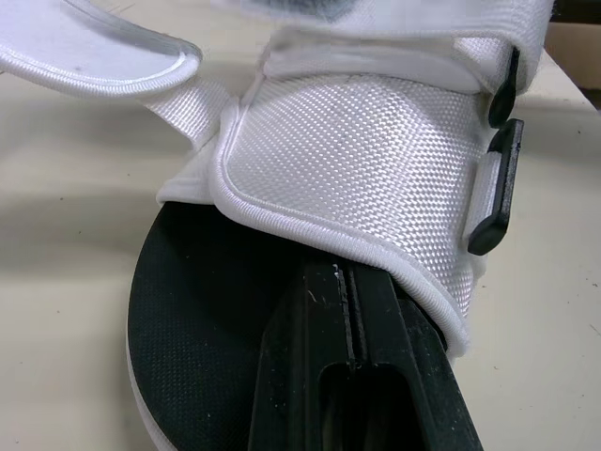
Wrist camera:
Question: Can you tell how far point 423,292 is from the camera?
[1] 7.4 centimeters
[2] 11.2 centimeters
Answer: 1

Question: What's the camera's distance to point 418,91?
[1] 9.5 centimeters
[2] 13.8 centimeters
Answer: 1

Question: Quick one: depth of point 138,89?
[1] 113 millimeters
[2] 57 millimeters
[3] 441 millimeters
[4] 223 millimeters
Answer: 1

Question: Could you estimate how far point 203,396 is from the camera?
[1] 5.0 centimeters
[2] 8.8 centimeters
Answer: 2

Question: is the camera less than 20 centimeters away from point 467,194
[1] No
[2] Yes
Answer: 2

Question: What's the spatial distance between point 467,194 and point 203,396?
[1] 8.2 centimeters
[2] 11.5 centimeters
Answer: 1

